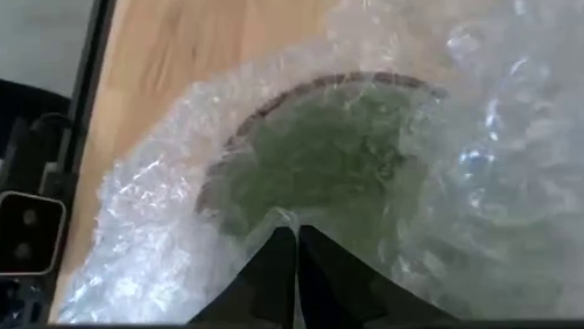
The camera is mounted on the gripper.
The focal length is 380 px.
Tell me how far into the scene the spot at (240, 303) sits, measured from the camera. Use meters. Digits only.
0.060
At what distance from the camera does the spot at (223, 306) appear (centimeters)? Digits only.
5.9
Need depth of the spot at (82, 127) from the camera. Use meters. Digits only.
0.236
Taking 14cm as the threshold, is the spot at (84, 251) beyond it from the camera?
yes
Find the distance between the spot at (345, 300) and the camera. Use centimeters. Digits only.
6.4
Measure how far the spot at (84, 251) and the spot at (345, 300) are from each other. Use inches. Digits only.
7.9
